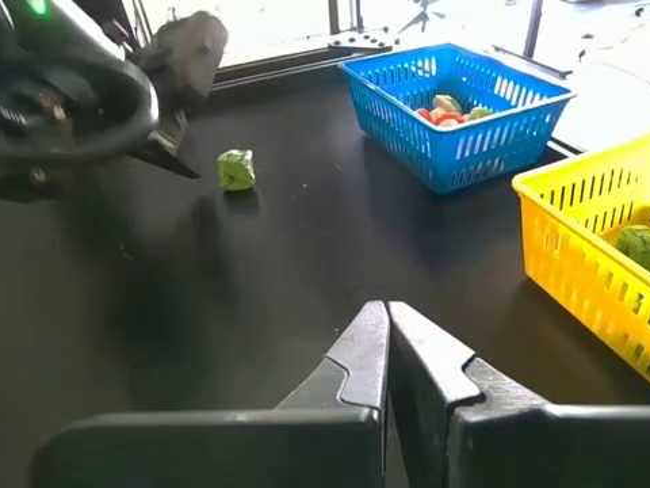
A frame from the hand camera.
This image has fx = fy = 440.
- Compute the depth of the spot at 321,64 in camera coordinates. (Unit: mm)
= 509
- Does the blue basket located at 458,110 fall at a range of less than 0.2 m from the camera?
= no
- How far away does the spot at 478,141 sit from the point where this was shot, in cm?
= 27.7
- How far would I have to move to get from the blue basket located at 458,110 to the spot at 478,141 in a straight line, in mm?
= 96
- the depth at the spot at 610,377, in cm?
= 18.5
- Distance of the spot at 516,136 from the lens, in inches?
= 11.4
